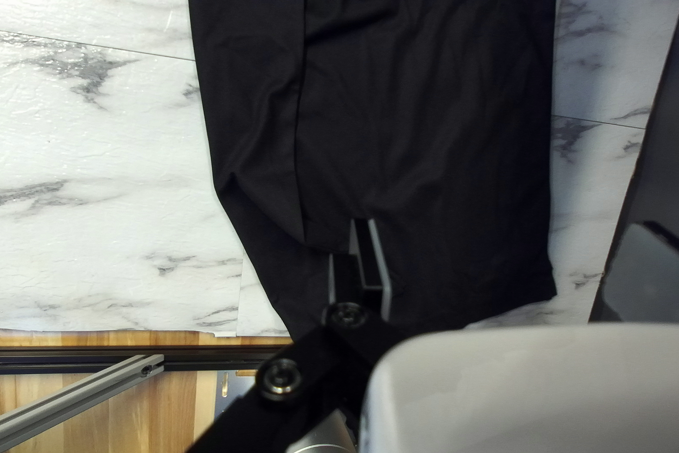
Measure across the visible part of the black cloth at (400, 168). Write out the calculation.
Real size: about 37.7 cm
Opposite edges: (212, 168), (548, 168)
Size in pixels = 548 - 212 = 336 px
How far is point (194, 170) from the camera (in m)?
0.429
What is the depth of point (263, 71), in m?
0.416
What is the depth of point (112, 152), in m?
0.409
